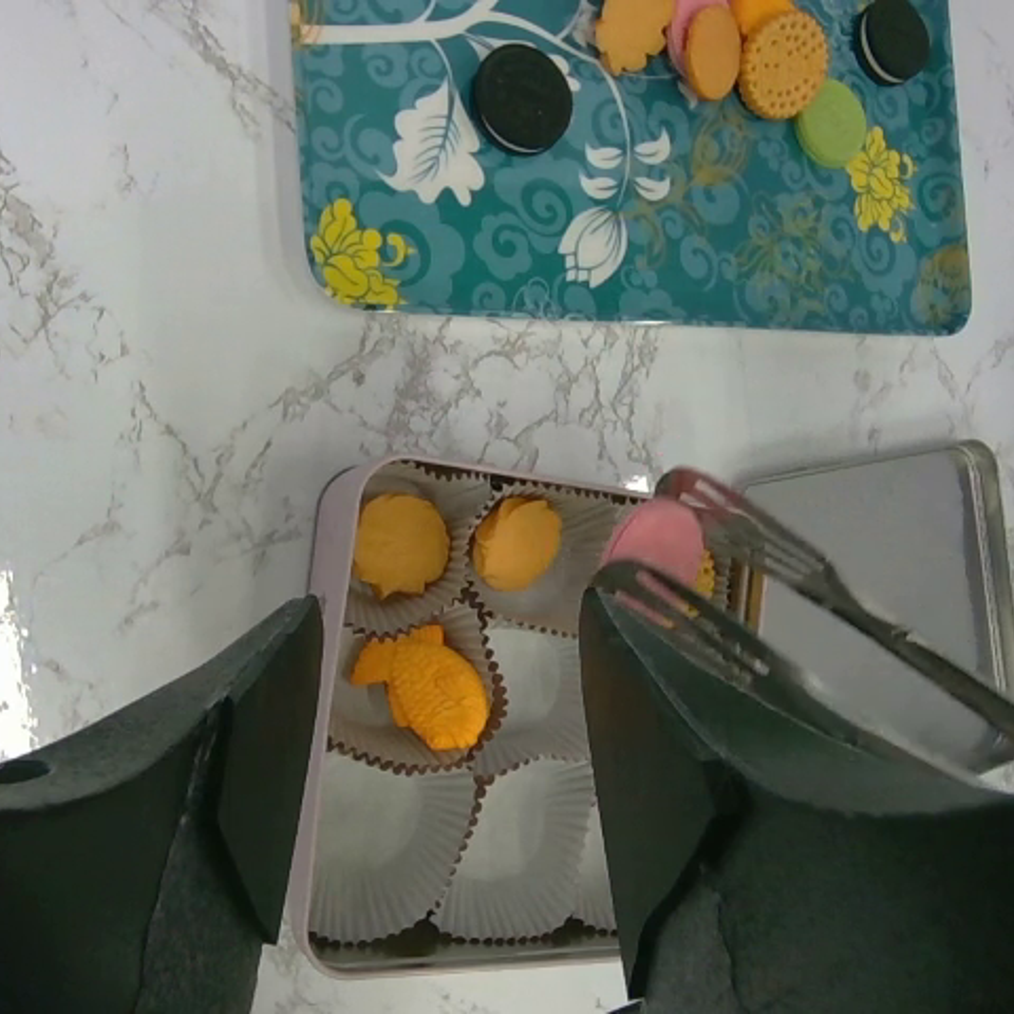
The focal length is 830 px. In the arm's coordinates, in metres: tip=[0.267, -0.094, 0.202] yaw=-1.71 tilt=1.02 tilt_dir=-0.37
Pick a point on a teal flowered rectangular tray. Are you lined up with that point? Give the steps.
Teal flowered rectangular tray: pixel (681, 210)
Going straight down, the gripper lands at: (281, 601)
Gap right in the picture: about 0.189 m
Gap up in the picture: about 0.189 m
Picture right, in the arm's axes = (cos(yaw), sin(yaw)) = (cos(-1.71), sin(-1.71)) = (-0.139, -0.990)
Picture up, in the arm's axes = (-sin(yaw), cos(yaw)) = (0.990, -0.139)
Move = gap right * picture right + gap up * picture up = 0.189 * (-0.139, -0.990) + 0.189 * (0.990, -0.139) = (0.161, -0.213) m
Goal = tip + move = (0.267, -0.094) + (0.161, -0.213) = (0.428, -0.307) m
Length of the move = sqrt(0.161^2 + (-0.213)^2) = 0.267 m
Lined up (within 0.02 m)? 0.267 >= 0.02, so no
